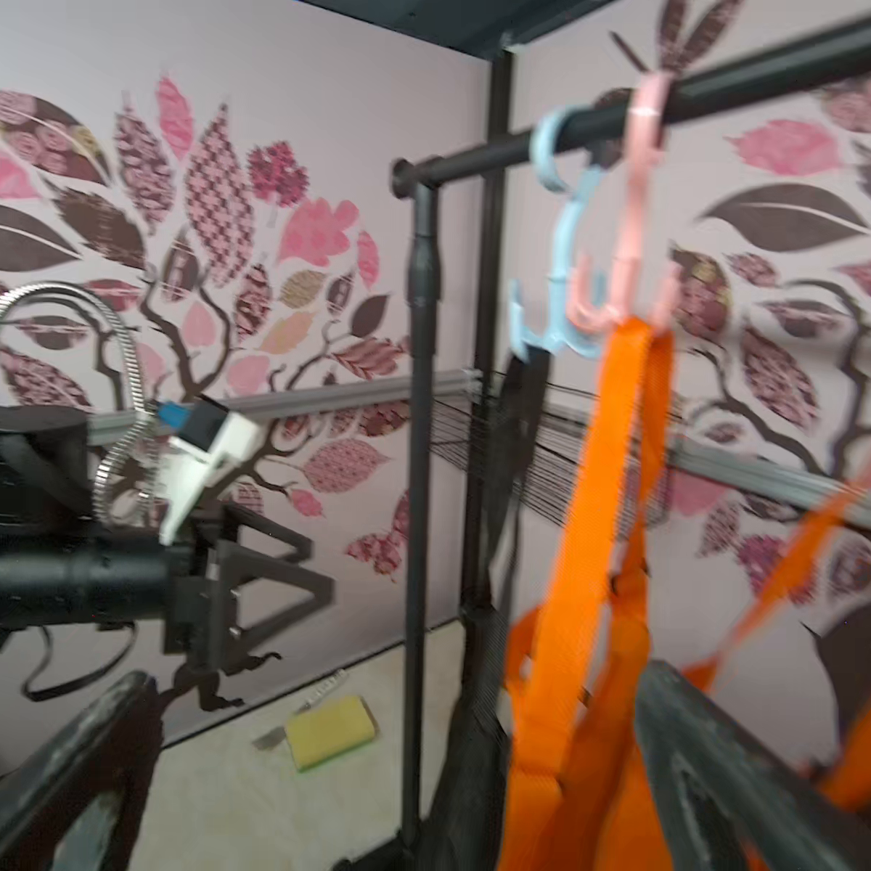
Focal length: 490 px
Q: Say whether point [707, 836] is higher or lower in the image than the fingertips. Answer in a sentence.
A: Point [707, 836] is lower in the image.
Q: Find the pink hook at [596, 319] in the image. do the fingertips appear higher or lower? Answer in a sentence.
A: In the image, the fingertips appear lower than the pink hook at [596, 319].
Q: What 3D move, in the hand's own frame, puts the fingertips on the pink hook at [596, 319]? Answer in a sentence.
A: Head 104 mm right, 16 mm up and 193 mm forward.
